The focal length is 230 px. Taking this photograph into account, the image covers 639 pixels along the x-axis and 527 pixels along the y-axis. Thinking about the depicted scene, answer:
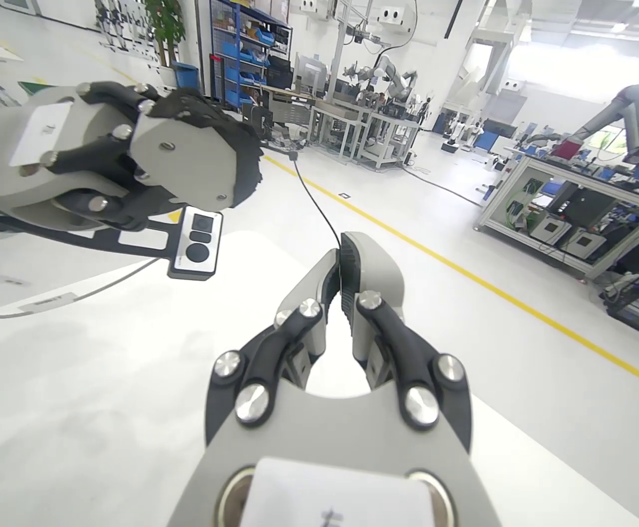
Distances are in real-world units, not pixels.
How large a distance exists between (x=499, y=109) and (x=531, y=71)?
2.454ft

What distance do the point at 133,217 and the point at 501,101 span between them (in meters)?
6.87

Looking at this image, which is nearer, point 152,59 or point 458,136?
point 152,59

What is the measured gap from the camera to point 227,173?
4.87 inches

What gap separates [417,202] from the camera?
3.10 meters

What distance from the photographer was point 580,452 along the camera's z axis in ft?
3.39

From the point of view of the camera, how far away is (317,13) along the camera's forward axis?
411.4 centimetres

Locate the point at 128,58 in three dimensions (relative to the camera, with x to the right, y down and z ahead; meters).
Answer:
(-3.941, -3.524, 4.160)

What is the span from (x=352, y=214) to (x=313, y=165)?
4.268 ft

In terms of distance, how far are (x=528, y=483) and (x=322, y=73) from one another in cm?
461.6

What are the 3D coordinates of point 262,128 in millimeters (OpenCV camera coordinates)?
(-1144, -1787, 3343)

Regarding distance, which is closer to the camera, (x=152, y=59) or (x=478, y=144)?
(x=152, y=59)

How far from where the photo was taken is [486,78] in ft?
15.73

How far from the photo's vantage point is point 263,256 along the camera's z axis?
0.56 metres

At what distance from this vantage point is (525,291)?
198.6cm

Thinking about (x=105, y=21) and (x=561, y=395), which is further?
(x=105, y=21)

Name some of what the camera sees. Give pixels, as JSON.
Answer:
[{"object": "zip tie", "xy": [320, 210]}]

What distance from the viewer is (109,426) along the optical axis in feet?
0.84
